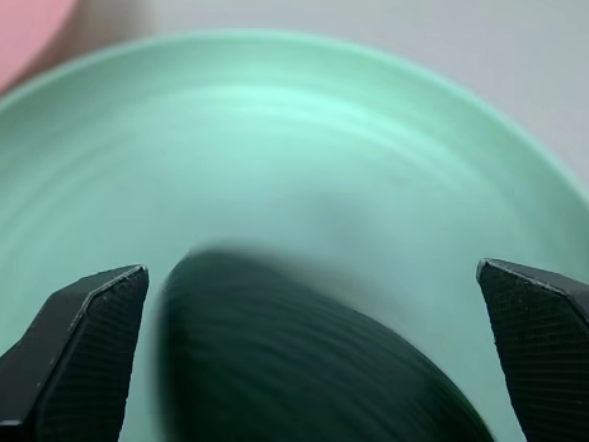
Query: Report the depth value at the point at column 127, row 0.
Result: 18.4 cm from the camera.
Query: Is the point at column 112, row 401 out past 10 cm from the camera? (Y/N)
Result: N
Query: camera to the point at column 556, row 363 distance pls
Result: I'd estimate 7.8 cm.
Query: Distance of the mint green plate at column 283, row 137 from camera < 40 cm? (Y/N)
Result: Y
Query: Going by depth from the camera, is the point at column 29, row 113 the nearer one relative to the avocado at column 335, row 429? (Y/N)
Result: N
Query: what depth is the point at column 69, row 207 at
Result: Around 14.4 cm.
